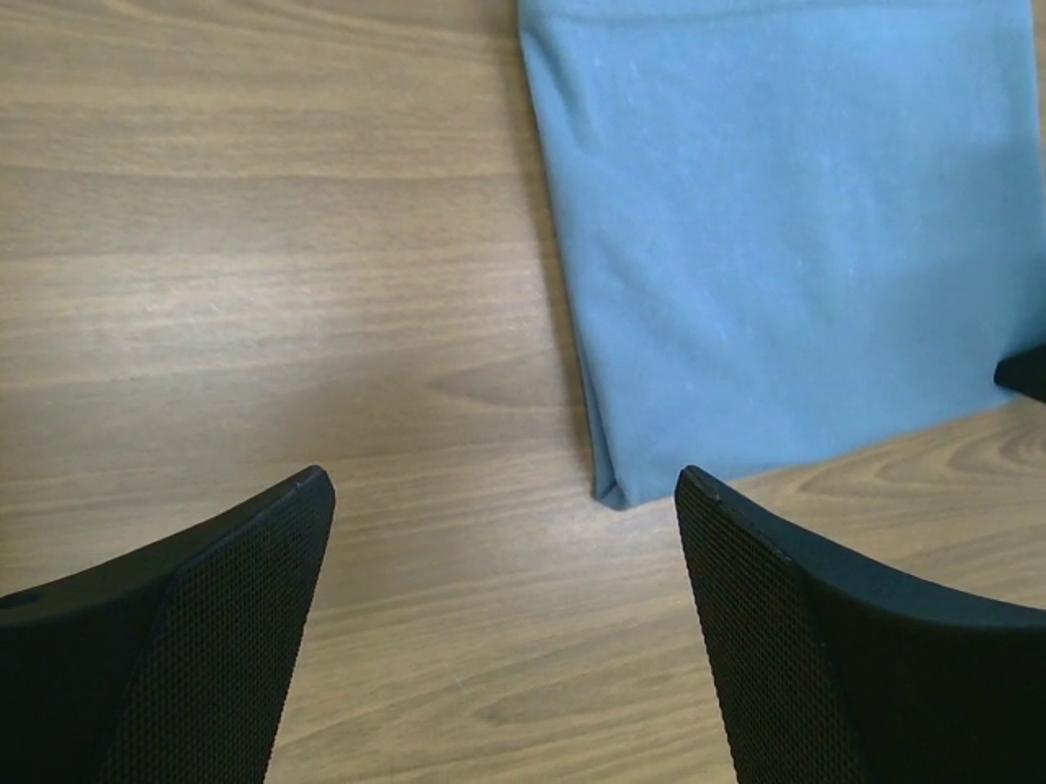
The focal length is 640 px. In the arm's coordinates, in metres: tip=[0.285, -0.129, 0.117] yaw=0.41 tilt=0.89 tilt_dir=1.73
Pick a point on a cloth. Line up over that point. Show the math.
Cloth: pixel (796, 183)
Going straight down, the gripper lands at: (433, 441)
Gap right in the picture: about 0.165 m
Gap up in the picture: about 0.113 m
Picture right, in the arm's axes = (cos(yaw), sin(yaw)) = (cos(0.41), sin(0.41)) = (0.917, 0.399)
Picture up, in the arm's axes = (-sin(yaw), cos(yaw)) = (-0.399, 0.917)
Move = gap right * picture right + gap up * picture up = 0.165 * (0.917, 0.399) + 0.113 * (-0.399, 0.917) = (0.106, 0.169) m
Goal = tip + move = (0.285, -0.129) + (0.106, 0.169) = (0.391, 0.040) m
Distance to move = sqrt(0.106^2 + 0.169^2) = 0.199 m
Already lined up (within 0.02 m)? 0.199 >= 0.02, so no
